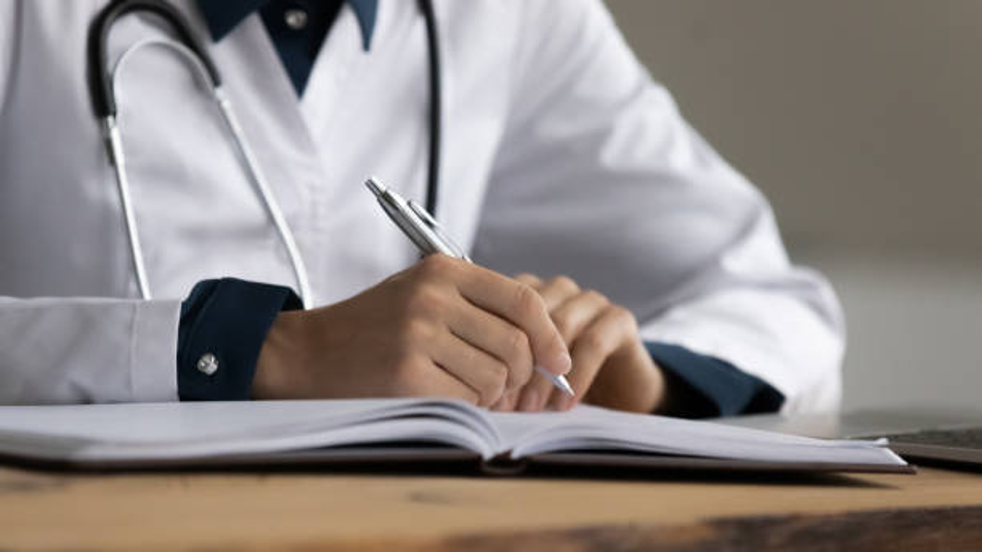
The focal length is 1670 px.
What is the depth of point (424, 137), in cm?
96.4
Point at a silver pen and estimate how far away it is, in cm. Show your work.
Position in the image: (434, 243)
Edges: (373, 178), (575, 393)
Size in the image = √((575 − 373)² + (393 − 178)²) = 295 px
True size ≈ 11.6 cm
Distance = focal length × true size / size in the image = 1670 × 11.6 / 295 = 65.7 cm
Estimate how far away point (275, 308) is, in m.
0.66
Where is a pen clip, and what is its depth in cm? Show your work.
Position in the image: (438, 230)
Edges: (409, 199), (469, 262)
Size in the image = √((469 − 409)² + (262 − 199)²) = 87 px
True size ≈ 3.5 cm
Distance = focal length × true size / size in the image = 1670 × 3.5 / 87 = 67.2 cm
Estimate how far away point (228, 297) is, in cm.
66.0
